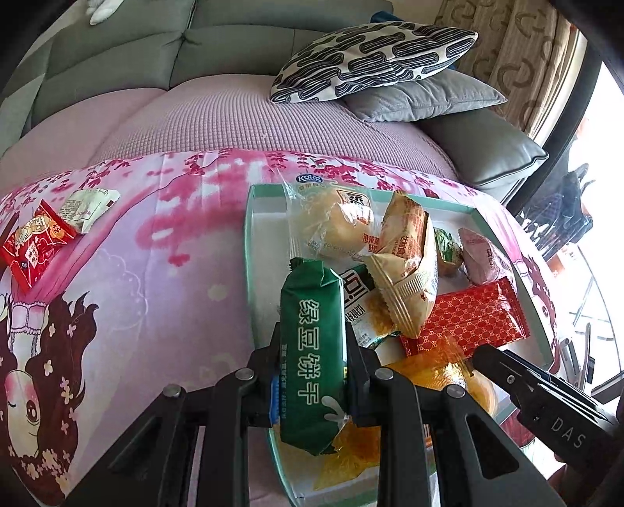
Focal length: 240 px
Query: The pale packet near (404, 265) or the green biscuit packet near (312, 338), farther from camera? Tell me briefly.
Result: That's the pale packet.
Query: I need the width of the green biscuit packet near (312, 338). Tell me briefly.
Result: About 24 mm across.
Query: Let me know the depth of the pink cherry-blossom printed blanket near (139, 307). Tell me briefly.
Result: Close to 135 mm.
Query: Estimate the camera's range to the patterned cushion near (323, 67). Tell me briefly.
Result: Roughly 321 mm.
